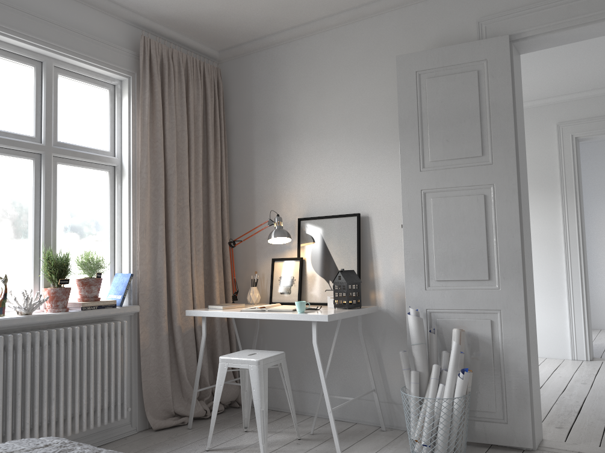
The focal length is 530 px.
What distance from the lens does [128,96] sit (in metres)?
3.60

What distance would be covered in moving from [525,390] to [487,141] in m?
1.41

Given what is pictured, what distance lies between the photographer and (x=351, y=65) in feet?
12.2

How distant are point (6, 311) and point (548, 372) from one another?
4503 mm

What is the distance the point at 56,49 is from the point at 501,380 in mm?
3211

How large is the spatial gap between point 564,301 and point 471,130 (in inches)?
132

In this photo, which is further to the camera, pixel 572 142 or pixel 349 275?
pixel 572 142

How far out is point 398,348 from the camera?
3421 millimetres

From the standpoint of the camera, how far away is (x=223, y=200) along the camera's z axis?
414 cm

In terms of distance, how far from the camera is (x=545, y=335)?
18.8 ft

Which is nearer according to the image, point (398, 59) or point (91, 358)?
point (91, 358)

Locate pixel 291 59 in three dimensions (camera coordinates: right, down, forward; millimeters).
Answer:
(-86, -1252, 3991)

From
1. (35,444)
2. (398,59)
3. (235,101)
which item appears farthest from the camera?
(235,101)

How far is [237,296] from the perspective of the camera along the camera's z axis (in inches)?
164

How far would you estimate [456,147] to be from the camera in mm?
3167

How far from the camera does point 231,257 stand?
398 cm

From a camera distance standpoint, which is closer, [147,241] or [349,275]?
[349,275]

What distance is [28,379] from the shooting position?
2.78m

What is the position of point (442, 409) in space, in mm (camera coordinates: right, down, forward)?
(721, 941, 2749)

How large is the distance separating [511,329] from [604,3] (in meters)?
1.83

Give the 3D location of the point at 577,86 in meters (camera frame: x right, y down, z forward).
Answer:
(2.79, -1.42, 5.43)

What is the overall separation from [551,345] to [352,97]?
12.2 ft

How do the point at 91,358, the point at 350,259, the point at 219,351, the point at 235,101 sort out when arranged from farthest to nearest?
the point at 235,101
the point at 219,351
the point at 350,259
the point at 91,358
